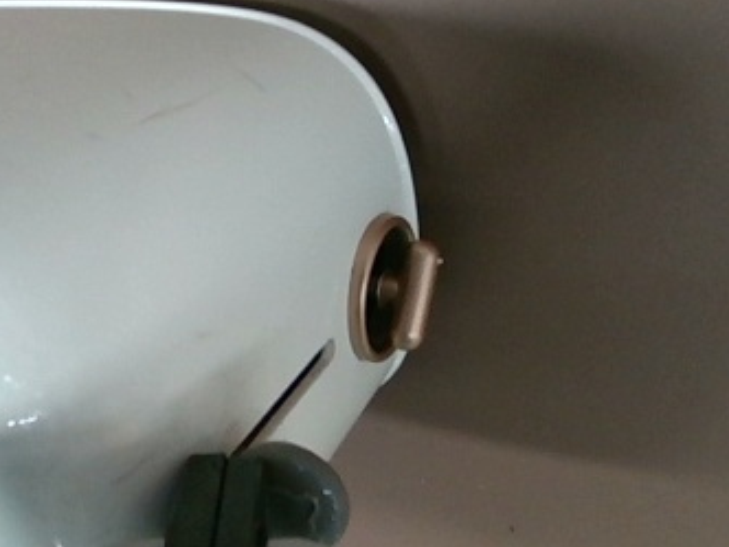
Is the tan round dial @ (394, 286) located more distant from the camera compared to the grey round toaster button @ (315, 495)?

Yep

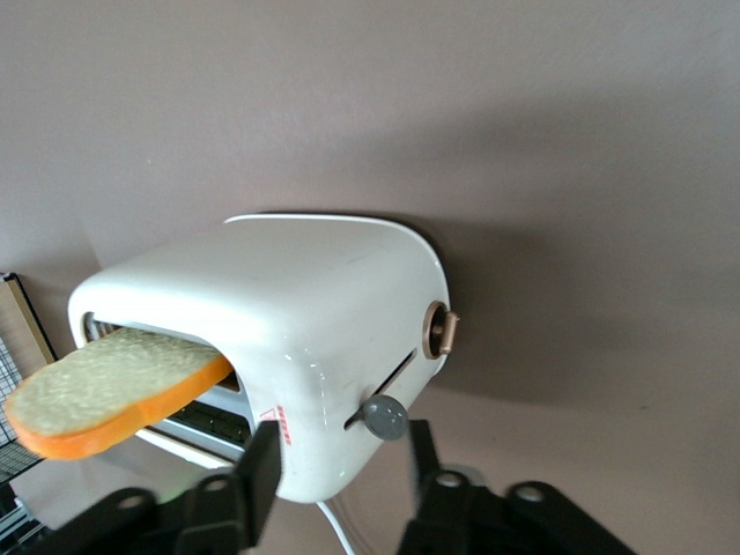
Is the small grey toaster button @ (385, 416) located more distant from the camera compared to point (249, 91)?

Nope

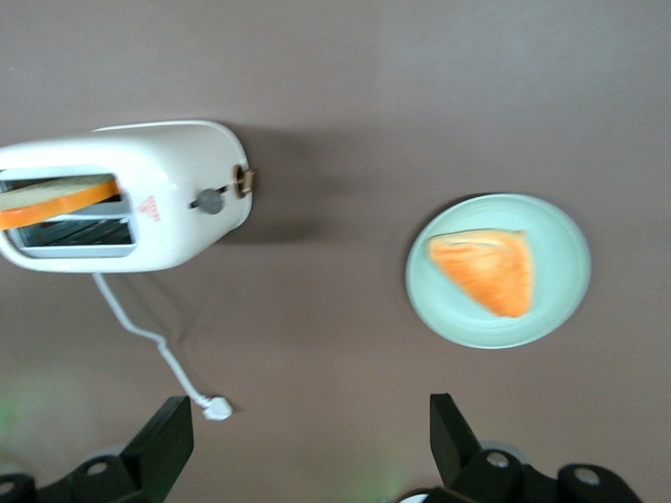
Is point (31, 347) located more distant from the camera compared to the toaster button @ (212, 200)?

Yep

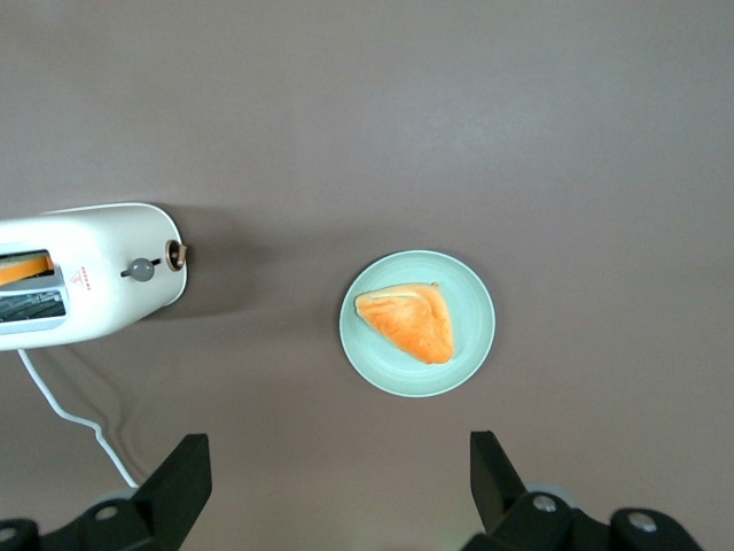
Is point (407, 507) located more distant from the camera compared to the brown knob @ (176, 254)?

Yep

